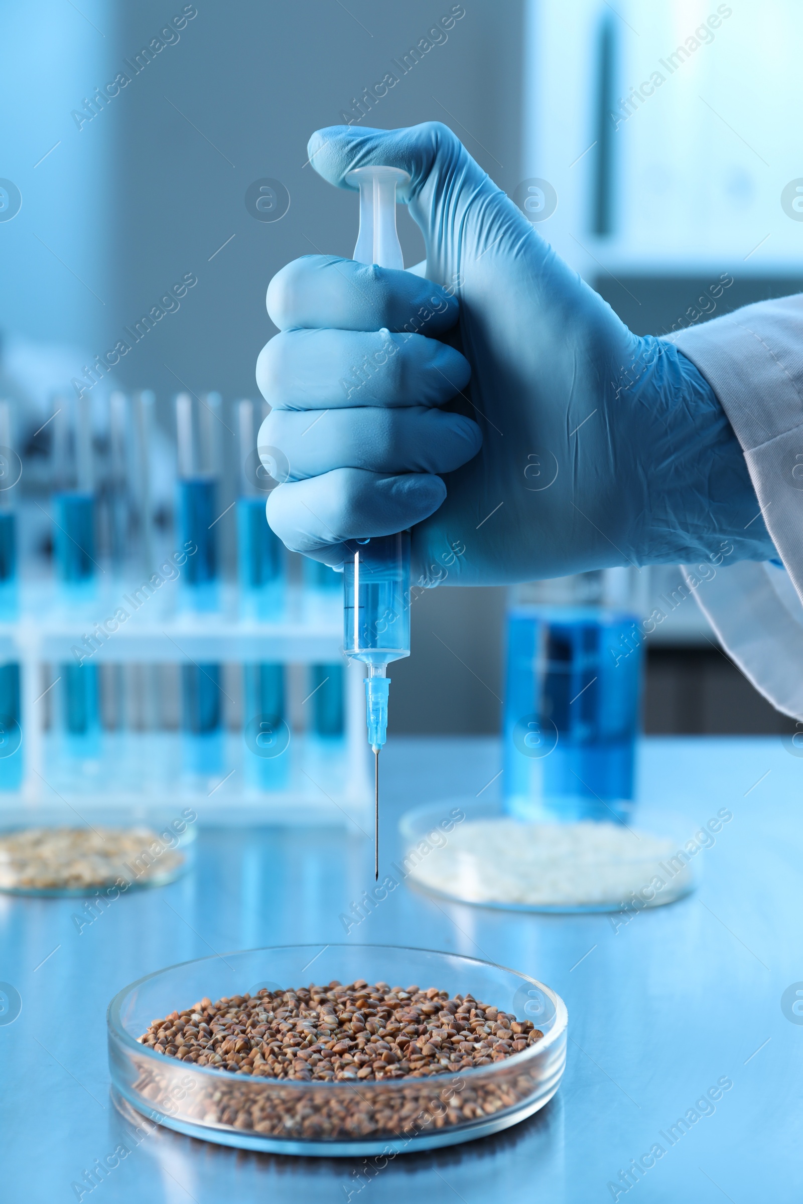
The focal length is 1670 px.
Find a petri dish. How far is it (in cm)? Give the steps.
Position in the image: (335, 1099)
Edges: (111, 1056), (562, 1060)
Size in pixels = √((562 − 111)² + (1060 − 1056)²) = 451 px
Real size ≈ 8.9 cm
Distance from the camera = focal length × real size ÷ size in pixels = 1670 × 8.9 ÷ 451 = 33.0 cm
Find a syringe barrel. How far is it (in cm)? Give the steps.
Position in the image: (377, 600)
Edges: (373, 663), (382, 536)
Size in pixels = √((382 − 373)² + (663 − 536)²) = 127 px
Real size ≈ 2.9 cm
Distance from the camera = focal length × real size ÷ size in pixels = 1670 × 2.9 ÷ 127 = 38.1 cm
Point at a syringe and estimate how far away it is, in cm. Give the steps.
Position in the image: (377, 553)
Edges: (377, 167), (377, 876)
Size in pixels = 876 − 167 = 709 px
Real size ≈ 16.3 cm
Distance from the camera = focal length × real size ÷ size in pixels = 1670 × 16.3 ÷ 709 = 38.4 cm
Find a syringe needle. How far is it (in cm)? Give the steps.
Position in the image: (376, 814)
Edges: (376, 748), (376, 882)
Size in pixels = 882 − 748 = 134 px
Real size ≈ 3.1 cm
Distance from the camera = focal length × real size ÷ size in pixels = 1670 × 3.1 ÷ 134 = 38.6 cm
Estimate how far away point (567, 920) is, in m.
0.452
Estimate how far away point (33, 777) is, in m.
0.541
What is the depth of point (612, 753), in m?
0.532
